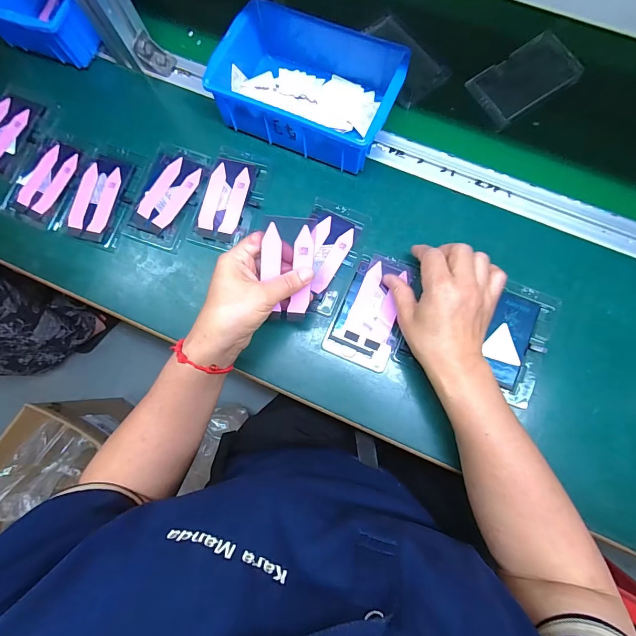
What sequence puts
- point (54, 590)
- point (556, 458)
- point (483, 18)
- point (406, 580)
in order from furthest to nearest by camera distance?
point (483, 18) → point (556, 458) → point (406, 580) → point (54, 590)

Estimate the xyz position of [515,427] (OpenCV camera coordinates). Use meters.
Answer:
(0.176, 0.098, 0.310)

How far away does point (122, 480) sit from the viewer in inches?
12.47

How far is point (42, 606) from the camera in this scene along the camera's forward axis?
15.7cm

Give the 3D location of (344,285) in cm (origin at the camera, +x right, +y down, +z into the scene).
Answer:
(3.0, -3.7, 39.5)

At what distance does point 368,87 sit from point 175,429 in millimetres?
453

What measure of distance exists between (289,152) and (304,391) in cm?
29.1

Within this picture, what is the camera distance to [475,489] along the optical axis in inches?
12.66

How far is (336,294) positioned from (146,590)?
11.56 inches

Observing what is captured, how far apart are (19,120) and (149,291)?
0.290 metres

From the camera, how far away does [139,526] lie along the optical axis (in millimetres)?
213

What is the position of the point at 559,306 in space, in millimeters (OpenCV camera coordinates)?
(265, -12, 382)

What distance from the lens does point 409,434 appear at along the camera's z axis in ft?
1.227

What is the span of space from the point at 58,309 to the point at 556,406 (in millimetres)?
1195

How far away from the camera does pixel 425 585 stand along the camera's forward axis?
0.223 m

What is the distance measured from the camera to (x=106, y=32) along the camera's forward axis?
414mm

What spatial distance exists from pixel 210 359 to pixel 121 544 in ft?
0.469

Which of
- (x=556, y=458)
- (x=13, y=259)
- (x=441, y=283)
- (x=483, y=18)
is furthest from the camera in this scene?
(x=483, y=18)

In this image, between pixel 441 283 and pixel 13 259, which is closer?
pixel 441 283

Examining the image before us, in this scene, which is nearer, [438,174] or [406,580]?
[406,580]

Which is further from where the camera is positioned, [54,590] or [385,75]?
[385,75]

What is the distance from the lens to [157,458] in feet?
1.068

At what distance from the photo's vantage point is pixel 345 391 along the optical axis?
15.10 inches
